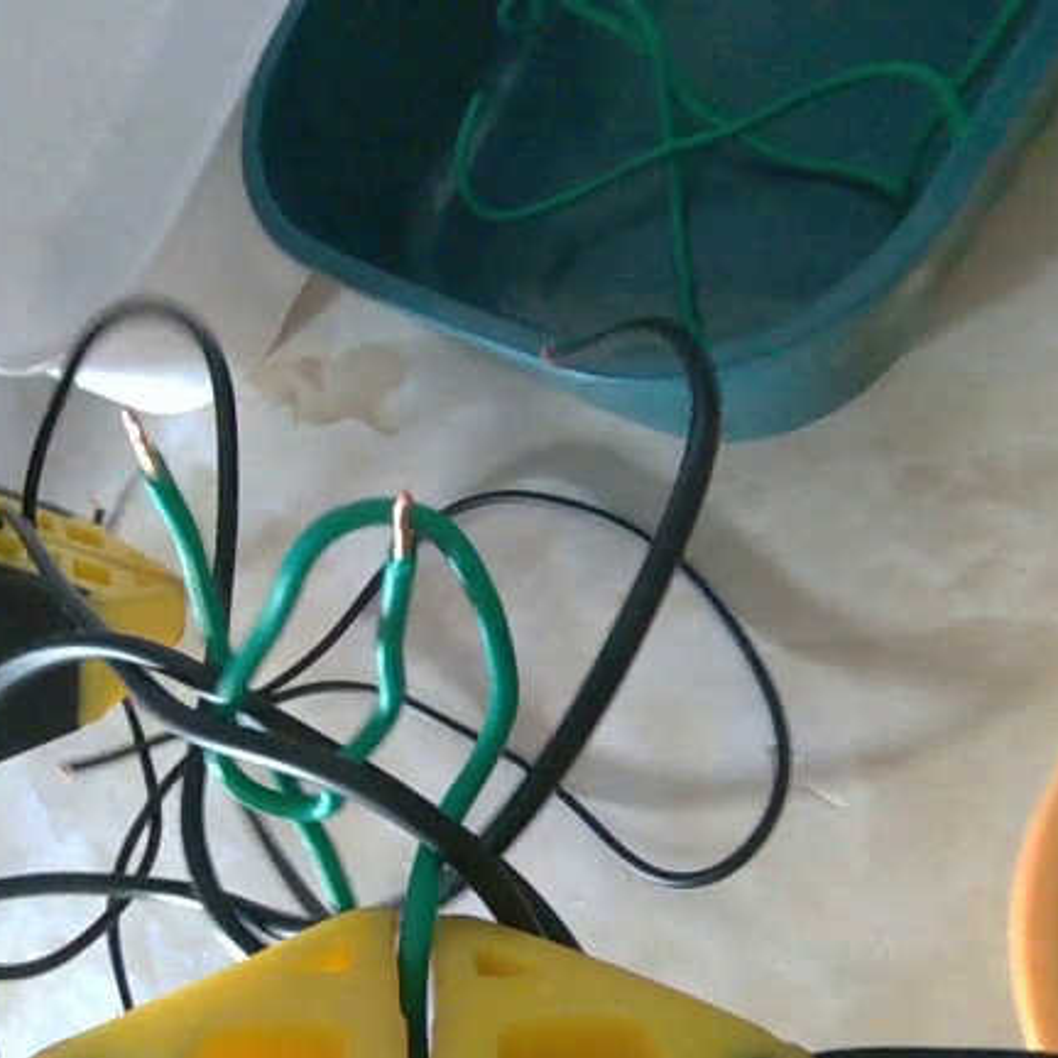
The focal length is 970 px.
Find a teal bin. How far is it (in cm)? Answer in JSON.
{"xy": [816, 268], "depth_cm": 21.8}
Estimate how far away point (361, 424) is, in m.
0.28
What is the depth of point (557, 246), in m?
0.25
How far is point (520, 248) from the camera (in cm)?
25.8
